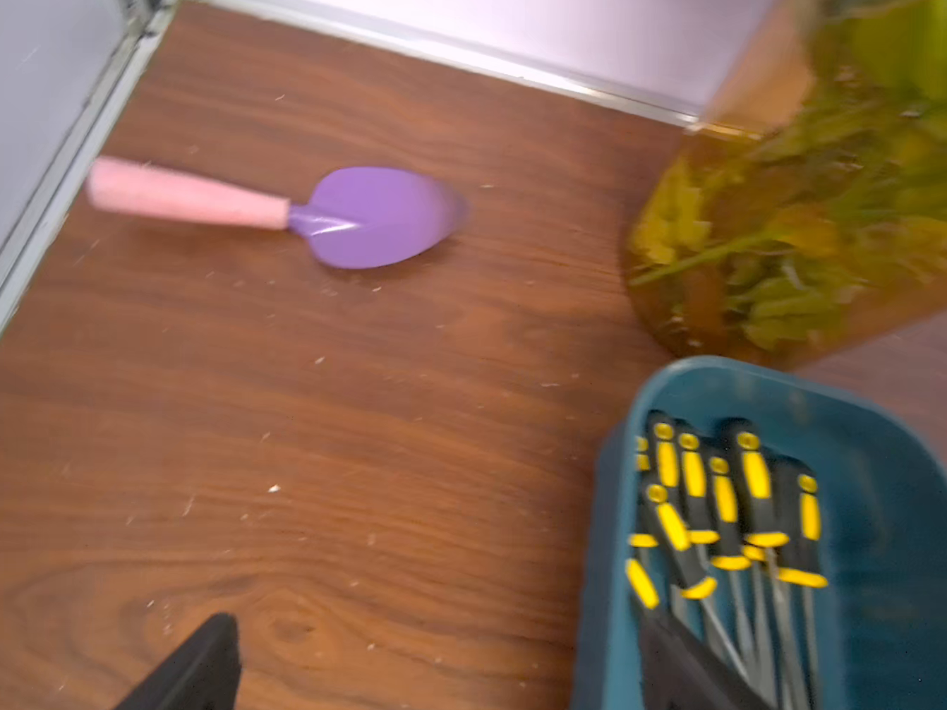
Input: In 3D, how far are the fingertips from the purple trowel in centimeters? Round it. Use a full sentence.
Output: The purple trowel is located 26 cm from the end effector's fingertips.
